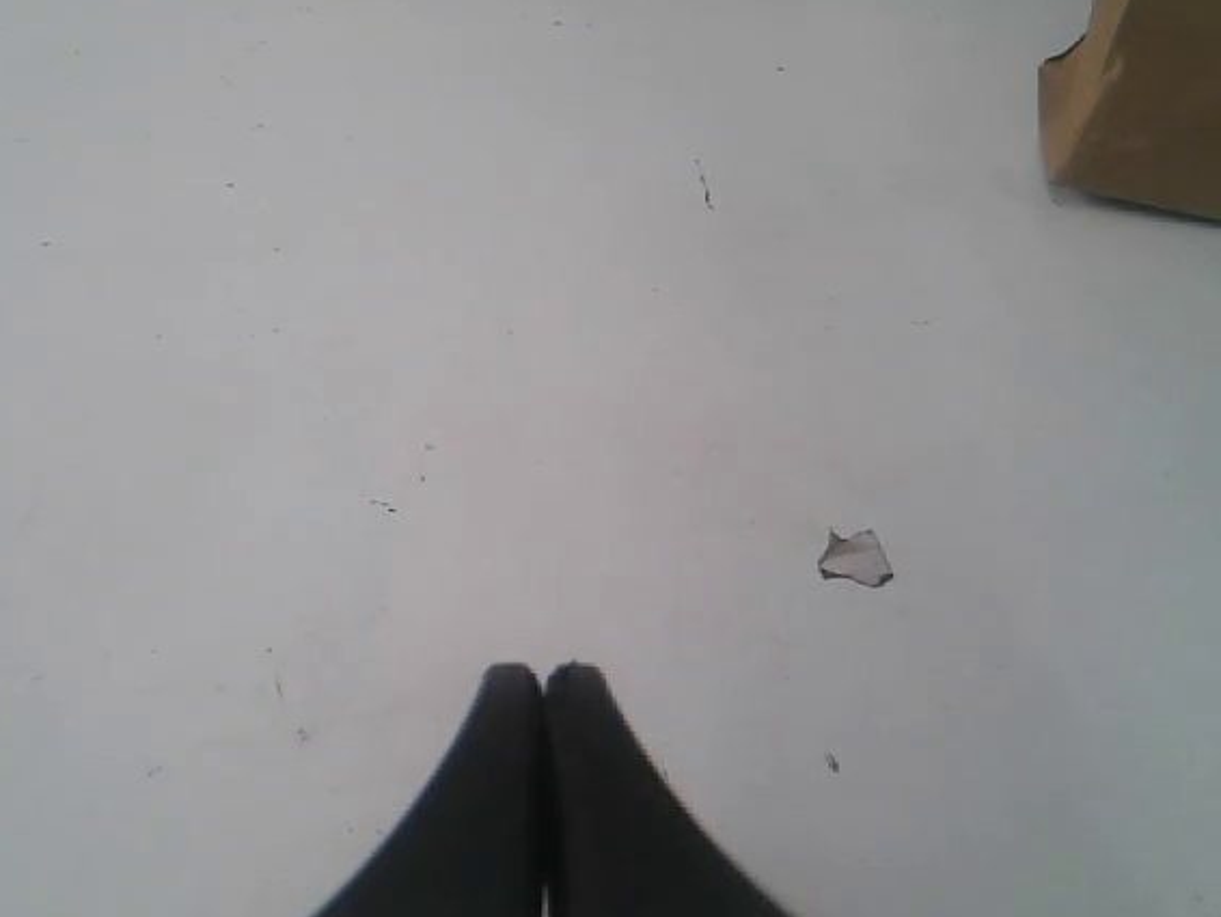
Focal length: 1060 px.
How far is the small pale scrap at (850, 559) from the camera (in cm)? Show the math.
Actual size ~ 2.0 cm
Edges: (820, 559), (887, 559)
Apparent size = 887 - 820 = 67 px
Distance = focal length * actual size / apparent size = 1060 * 2.0 / 67 = 31.6 cm
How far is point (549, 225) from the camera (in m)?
0.45
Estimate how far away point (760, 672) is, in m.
0.28
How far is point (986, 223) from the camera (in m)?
0.45
